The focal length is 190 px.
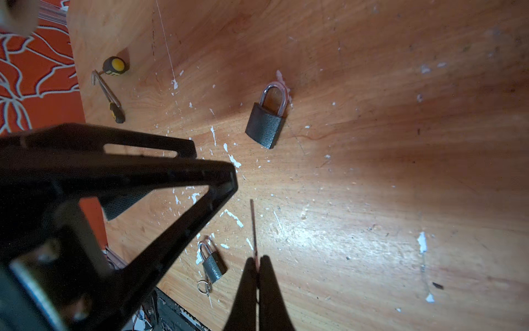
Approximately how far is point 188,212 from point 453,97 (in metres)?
0.148

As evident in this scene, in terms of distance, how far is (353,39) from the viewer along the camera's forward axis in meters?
0.123

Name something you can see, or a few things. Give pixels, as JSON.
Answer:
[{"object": "key", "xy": [253, 226]}]

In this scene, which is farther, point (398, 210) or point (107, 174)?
point (398, 210)

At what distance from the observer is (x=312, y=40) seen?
0.139 meters

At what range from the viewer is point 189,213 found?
87 millimetres

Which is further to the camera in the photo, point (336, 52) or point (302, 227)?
point (302, 227)

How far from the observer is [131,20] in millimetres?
316

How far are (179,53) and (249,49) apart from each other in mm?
124

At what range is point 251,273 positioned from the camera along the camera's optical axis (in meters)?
0.079

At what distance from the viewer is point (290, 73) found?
15.3 cm

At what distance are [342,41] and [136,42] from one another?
13.46 inches

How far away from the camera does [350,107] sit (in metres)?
0.129

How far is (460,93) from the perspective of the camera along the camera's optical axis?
97 millimetres

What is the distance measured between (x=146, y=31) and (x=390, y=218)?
384 millimetres

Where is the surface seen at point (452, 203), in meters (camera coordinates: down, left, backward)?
(0.023, -0.109, -0.104)

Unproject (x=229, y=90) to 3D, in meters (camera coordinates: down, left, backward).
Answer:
(-0.069, 0.031, -0.197)

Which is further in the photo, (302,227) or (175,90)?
(175,90)
